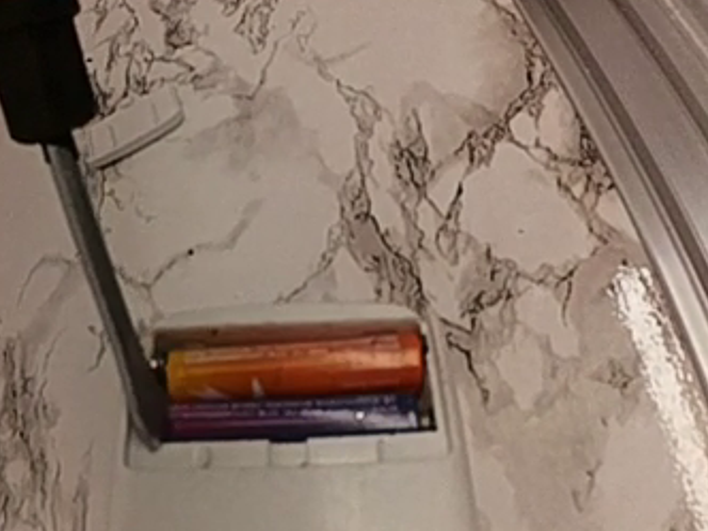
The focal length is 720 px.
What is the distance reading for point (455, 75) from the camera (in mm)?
292

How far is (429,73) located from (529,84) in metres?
0.04

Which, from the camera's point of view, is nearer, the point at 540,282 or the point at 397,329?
the point at 397,329

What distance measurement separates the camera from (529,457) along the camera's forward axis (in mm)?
204

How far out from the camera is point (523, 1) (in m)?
0.31

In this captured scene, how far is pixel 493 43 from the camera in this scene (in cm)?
29.7

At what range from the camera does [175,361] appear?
115 millimetres

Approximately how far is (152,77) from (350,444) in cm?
28.9

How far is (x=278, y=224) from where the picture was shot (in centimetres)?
27.3

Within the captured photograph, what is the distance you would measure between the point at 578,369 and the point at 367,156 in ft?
0.39

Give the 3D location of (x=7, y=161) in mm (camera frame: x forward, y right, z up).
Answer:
(347, -181, 58)

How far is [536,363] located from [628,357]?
0.03 metres

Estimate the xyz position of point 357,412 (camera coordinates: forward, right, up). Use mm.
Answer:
(111, 1, -23)

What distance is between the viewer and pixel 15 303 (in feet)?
0.95

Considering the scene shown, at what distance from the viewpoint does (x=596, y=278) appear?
9.01 inches

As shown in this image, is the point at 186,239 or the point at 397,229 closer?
the point at 397,229

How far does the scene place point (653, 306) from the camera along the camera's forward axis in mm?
218

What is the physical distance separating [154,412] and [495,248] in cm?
16.1

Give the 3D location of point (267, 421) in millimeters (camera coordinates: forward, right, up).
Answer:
(108, -13, -24)

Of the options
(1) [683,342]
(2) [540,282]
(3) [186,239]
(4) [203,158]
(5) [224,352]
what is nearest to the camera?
(5) [224,352]

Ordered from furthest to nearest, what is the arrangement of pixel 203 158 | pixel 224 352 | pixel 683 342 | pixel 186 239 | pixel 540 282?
pixel 203 158 → pixel 186 239 → pixel 540 282 → pixel 683 342 → pixel 224 352

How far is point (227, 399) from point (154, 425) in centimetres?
1.3
